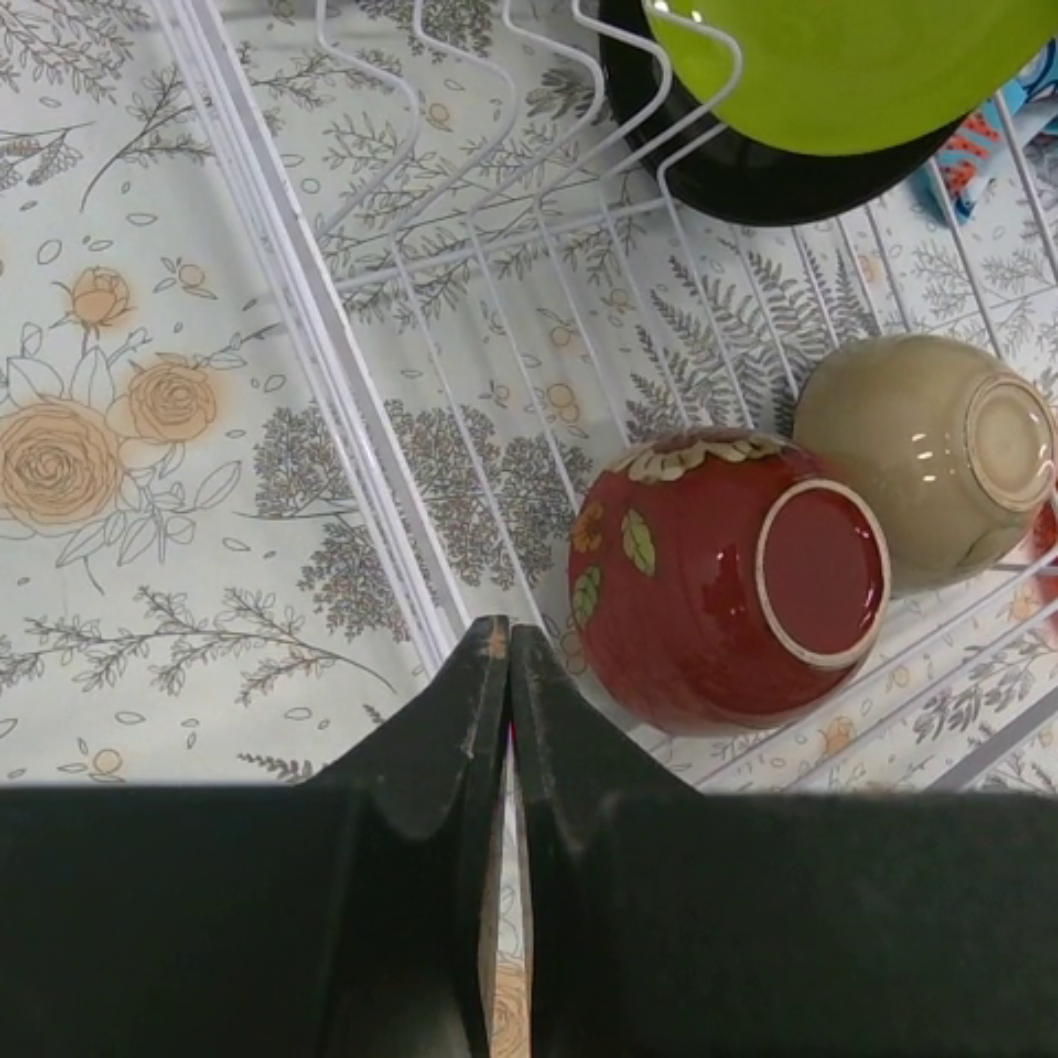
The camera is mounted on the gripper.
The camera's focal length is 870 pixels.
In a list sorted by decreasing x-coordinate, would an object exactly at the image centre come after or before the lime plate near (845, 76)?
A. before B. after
B

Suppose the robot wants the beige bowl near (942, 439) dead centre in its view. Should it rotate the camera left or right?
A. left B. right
B

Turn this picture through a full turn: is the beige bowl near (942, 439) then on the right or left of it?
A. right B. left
A

